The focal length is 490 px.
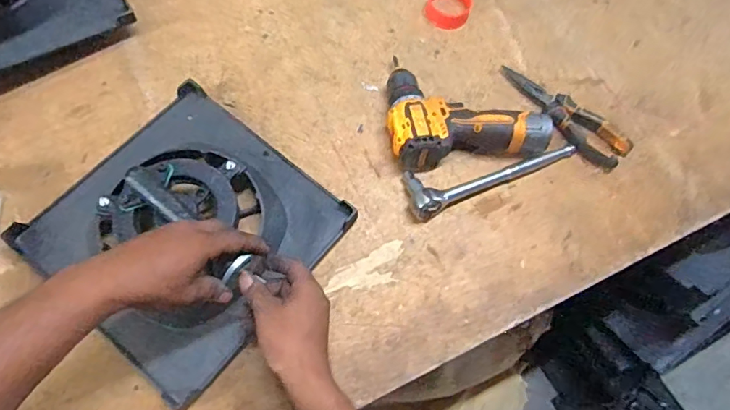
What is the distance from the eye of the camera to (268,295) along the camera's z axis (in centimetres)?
46.5

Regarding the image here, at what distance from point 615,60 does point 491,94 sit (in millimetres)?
201

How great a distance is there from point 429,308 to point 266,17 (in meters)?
0.492

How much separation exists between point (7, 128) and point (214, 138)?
0.279 meters

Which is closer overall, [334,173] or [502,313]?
[502,313]

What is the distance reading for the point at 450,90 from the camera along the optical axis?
0.711 m

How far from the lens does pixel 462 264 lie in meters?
0.609

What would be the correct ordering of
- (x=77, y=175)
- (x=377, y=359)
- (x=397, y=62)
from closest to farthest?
(x=377, y=359)
(x=77, y=175)
(x=397, y=62)

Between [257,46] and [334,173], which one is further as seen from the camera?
[257,46]

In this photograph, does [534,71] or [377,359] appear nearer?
[377,359]

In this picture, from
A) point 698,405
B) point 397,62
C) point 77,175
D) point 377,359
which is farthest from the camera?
point 698,405

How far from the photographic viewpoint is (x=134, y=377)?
0.540 meters

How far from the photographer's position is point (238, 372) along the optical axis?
0.553 meters

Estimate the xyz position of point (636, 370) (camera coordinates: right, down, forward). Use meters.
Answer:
(0.689, 0.422, 1.241)

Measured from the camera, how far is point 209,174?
56.3 cm

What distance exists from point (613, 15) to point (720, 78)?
18.0 cm

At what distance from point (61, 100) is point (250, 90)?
10.08 inches

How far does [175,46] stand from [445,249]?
485mm

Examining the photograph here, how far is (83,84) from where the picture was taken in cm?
67.4

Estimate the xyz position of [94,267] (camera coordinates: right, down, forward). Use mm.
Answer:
(-220, 51, 393)

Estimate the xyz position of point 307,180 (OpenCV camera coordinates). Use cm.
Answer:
(-7.3, -3.1, 61.8)

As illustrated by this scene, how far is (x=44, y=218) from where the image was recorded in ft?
1.917

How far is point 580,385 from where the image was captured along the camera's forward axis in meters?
1.290
